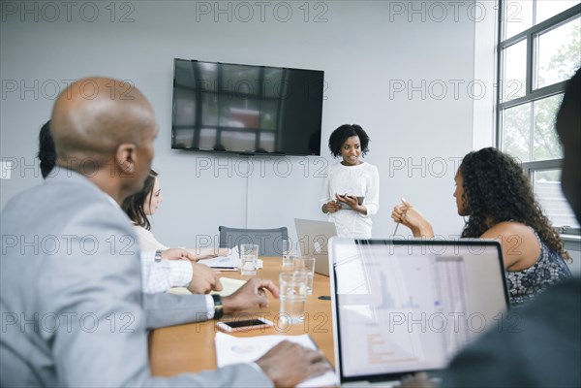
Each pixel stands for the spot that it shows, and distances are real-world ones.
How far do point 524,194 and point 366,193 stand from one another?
204 cm

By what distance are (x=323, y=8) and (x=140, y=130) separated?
426 centimetres

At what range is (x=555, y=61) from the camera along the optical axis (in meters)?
4.48

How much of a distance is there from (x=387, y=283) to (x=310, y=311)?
588 millimetres

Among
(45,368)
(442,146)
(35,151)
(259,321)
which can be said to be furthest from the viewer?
(442,146)

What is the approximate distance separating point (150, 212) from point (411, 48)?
358cm

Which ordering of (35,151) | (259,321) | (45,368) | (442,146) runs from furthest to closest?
1. (442,146)
2. (35,151)
3. (259,321)
4. (45,368)

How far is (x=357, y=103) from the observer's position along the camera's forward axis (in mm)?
4773

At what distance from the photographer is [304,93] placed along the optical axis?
4.52 meters

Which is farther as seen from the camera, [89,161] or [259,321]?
[259,321]

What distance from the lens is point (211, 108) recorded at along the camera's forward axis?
4.35m

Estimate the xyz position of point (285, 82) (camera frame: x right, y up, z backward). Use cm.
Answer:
(-5, 107, -447)

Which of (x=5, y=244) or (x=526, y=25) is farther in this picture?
(x=526, y=25)

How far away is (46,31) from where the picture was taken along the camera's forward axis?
4.20 m

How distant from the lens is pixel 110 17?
428 centimetres

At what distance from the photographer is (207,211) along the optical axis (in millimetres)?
4426

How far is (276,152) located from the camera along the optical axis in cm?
446

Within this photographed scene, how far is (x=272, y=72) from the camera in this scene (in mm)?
4438

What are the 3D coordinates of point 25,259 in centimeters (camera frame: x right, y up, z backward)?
(-45, -11, -80)

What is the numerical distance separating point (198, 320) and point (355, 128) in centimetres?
298

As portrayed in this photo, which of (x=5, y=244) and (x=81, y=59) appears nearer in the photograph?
(x=5, y=244)

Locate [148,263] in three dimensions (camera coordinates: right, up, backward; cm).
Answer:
(-43, -21, -142)

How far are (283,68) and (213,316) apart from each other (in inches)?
137
